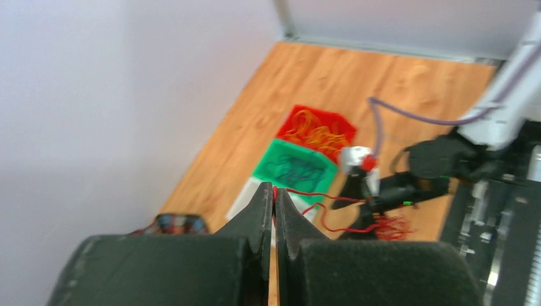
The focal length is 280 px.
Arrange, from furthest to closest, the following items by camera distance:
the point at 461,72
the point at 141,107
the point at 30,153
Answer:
the point at 461,72 > the point at 141,107 > the point at 30,153

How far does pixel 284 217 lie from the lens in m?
0.096

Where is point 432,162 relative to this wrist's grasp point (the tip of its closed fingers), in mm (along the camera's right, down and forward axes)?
(217, -9, 228)

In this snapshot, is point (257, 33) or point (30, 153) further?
point (257, 33)

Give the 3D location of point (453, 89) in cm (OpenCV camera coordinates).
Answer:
(47.5, -17.6, 72.5)

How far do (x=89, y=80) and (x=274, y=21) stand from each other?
67.2 centimetres

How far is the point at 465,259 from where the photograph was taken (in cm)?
53.7

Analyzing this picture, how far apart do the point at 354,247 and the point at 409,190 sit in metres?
0.445

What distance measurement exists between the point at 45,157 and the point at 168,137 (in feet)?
0.948

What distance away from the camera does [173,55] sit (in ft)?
2.378

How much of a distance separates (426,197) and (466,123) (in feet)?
0.407

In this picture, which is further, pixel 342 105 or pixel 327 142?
pixel 342 105

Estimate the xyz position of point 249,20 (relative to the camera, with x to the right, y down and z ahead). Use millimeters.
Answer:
(-87, -451, 910)

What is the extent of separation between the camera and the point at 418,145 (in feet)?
1.299

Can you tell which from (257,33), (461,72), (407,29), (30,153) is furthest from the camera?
(257,33)

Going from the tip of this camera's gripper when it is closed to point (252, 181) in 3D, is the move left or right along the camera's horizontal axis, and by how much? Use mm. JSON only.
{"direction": "left", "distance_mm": 55}

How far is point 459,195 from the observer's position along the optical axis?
0.599 meters

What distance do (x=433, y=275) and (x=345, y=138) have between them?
698mm

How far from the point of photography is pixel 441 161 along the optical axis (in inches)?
14.70

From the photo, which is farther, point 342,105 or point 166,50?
point 342,105

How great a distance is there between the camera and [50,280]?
640 millimetres

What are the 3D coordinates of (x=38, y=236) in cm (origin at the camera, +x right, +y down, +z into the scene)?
(-51.5, 17.6, 59.2)

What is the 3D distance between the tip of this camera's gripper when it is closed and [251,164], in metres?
0.670

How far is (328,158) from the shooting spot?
69.0 cm

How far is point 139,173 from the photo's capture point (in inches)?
29.54

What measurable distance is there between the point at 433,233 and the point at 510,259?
13.0 centimetres

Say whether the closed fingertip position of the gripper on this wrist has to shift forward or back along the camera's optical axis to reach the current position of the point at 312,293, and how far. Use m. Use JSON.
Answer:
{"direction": "back", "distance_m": 0.118}
